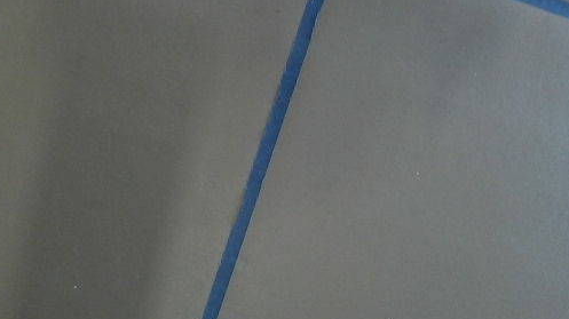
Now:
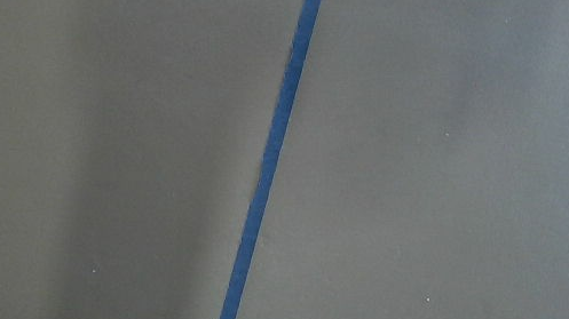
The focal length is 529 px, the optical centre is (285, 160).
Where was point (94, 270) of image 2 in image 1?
[76, 286]
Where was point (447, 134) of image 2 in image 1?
[417, 173]
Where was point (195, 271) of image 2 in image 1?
[175, 291]
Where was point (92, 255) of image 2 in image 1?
[74, 272]
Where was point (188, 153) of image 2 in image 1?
[175, 178]
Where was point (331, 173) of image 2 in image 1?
[310, 204]
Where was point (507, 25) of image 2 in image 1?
[476, 78]
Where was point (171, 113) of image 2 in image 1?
[161, 140]
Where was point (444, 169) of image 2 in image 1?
[414, 206]
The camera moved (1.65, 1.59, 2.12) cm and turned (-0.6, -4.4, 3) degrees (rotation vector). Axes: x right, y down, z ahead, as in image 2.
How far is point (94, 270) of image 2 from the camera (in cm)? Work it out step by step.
In image 1: (76, 286)
Lens distortion: small
With the camera's turn undone = (76, 286) rotated by (0.6, 4.4, -3) degrees = (129, 286)
Parallax in x = 129 − 94 = 35 px
Pixels from centre = 129 − 285 = -156 px
Depth = (focal length × move right − pixels from centre × move ahead) / parallax = (529 × 1.65 − (-156) × 2.12) / 35 = (872.85 − (-330.72)) / 35 = 1203.57 / 35 = 34.4 cm
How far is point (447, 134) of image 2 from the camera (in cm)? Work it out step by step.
In image 1: (417, 173)
Lens distortion: small
With the camera's turn undone = (417, 173) rotated by (0.6, 4.4, -3) degrees = (461, 160)
Parallax in y = 160 − 134 = 26 px
Pixels from centre = 160 − 160 = 0 px
Depth = (focal length × move down − pixels from centre × move ahead) / parallax = (529 × 1.59 − 0 × 2.12) / 26 = (841.11 − 0) / 26 = 841.11 / 26 = 32.4 cm
